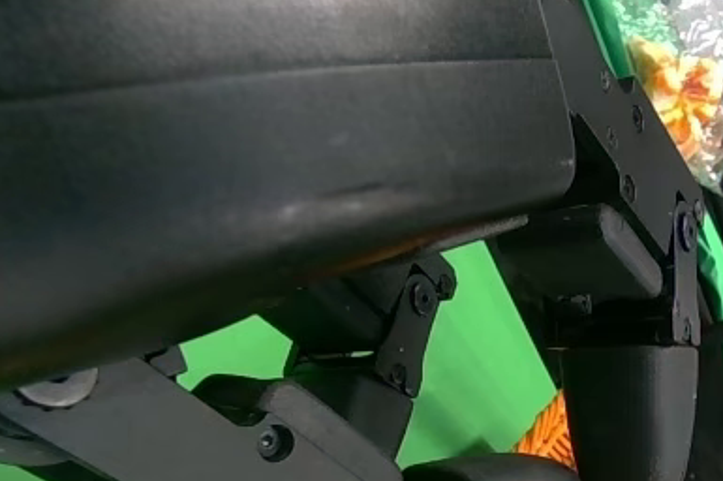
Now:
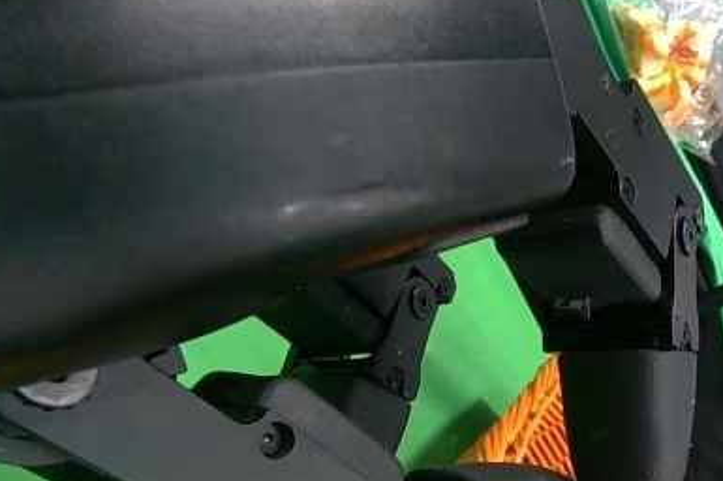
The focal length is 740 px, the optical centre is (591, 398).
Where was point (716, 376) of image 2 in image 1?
[718, 408]
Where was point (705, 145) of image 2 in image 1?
[714, 178]
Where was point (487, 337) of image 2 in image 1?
[490, 374]
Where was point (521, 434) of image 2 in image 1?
out of view
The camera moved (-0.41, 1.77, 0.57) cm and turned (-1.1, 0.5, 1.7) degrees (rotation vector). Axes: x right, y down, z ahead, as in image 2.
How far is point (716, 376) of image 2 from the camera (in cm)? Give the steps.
Same point in image 1: (718, 408)
Lens distortion: small
Without the rotation = (718, 408) rotated by (1.1, -0.5, -1.7) degrees = (711, 390)
Shift in y = 390 - 376 = 14 px
Pixels from centre = 390 - 398 = -8 px
Depth = (focal length * move down - pixels from centre * move ahead) / shift = (740 * 1.77 - (-8) * 0.57) / 14 = (1309.8 - (-4.56)) / 14 = 1314.36 / 14 = 93.9 cm
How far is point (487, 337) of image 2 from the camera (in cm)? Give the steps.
Same point in image 1: (490, 374)
Lens distortion: small
Without the rotation = (490, 374) rotated by (1.1, -0.5, -1.7) degrees = (482, 363)
Shift in y = 363 - 337 = 26 px
Pixels from centre = 363 - 398 = -35 px
Depth = (focal length * move down - pixels from centre * move ahead) / shift = (740 * 1.77 - (-35) * 0.57) / 26 = (1309.8 - (-19.95)) / 26 = 1329.75 / 26 = 51.1 cm
